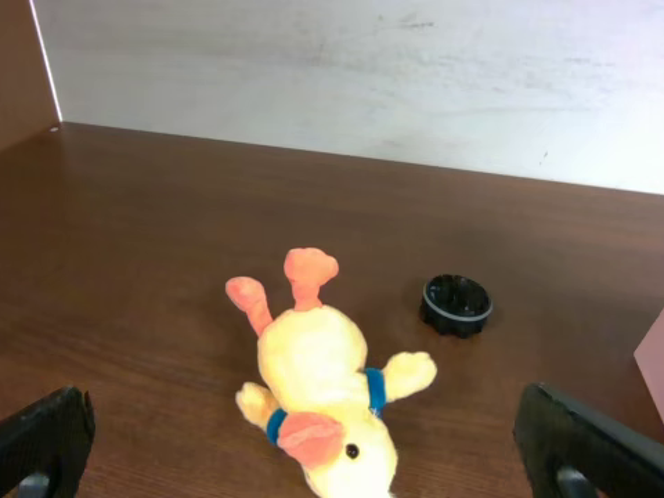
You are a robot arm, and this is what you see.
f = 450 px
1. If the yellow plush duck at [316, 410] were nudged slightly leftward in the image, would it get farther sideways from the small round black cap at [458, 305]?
Yes
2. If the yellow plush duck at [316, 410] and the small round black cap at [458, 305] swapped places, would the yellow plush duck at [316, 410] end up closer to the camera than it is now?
No
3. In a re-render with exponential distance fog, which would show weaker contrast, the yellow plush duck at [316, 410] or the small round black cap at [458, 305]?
The small round black cap
